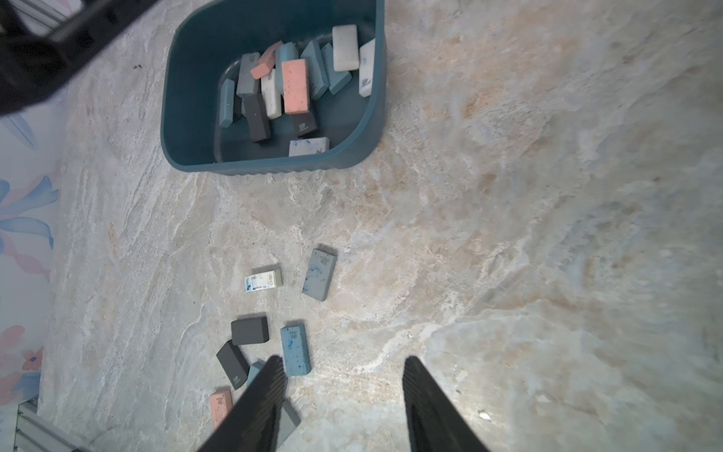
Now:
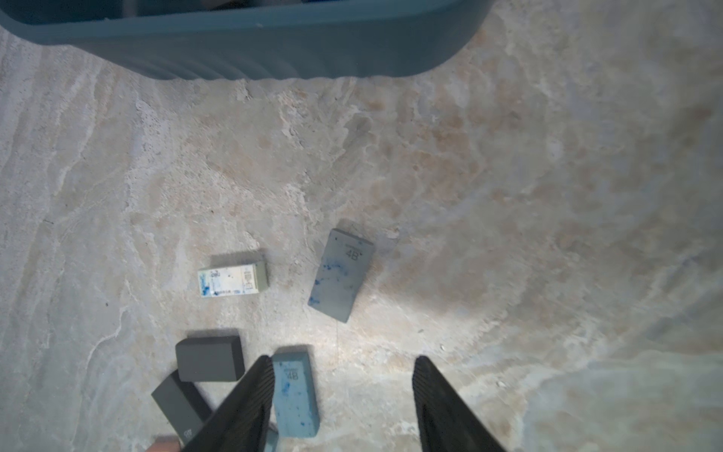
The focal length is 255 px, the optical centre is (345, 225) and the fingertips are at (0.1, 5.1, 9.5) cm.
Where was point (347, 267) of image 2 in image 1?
[321, 268]
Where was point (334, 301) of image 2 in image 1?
[315, 289]
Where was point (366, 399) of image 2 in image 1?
[337, 352]
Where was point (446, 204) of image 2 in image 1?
[373, 231]
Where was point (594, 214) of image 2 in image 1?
[447, 232]
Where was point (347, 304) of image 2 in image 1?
[322, 291]
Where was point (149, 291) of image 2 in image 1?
[218, 292]
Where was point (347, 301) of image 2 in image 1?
[322, 289]
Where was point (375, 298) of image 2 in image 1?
[339, 287]
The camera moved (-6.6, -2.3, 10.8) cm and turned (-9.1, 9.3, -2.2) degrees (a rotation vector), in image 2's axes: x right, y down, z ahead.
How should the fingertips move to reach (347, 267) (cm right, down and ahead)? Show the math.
In image 1: (321, 268)
Lens distortion: small
With the camera's turn undone = (321, 268) rotated by (9.1, -9.3, 2.2) degrees = (278, 226)
Parallax in x = 278 − 347 = -69 px
Pixels from centre = 278 − 345 = -67 px
Depth = (focal length × move right − pixels from centre × move ahead) ÷ parallax = (255 × (-6.6) − (-67) × 10.8) ÷ (-69) = (-1683 − (-723.6)) ÷ (-69) = -959.4 ÷ (-69) = 13.9 cm
Right of the camera ≈ 0.1 cm
Down from the camera ≈ 2.1 cm
Offset = (right, down, depth) − fingertips = (0.1, 2.1, 13.9) − (0.1, 5.1, 9.5) = (0.0, -3.0, 4.4) cm
Would the fingertips close on that exact spot? no
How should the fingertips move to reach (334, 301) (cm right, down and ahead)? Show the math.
In image 1: (315, 289)
Lens distortion: small
With the camera's turn undone = (315, 289) rotated by (9.1, -9.3, 2.2) degrees = (271, 247)
Parallax in x = 271 − 334 = -63 px
Pixels from centre = 271 − 345 = -74 px
Depth = (focal length × move right − pixels from centre × move ahead) ÷ parallax = (255 × (-6.6) − (-74) × 10.8) ÷ (-63) = (-1683 − (-799.2)) ÷ (-63) = -883.8 ÷ (-63) = 14.0 cm
Right of the camera ≈ -0.6 cm
Down from the camera ≈ 3.9 cm
Offset = (right, down, depth) − fingertips = (-0.6, 3.9, 14.0) − (0.1, 5.1, 9.5) = (-0.7, -1.2, 4.5) cm
Would the fingertips close on that exact spot? no
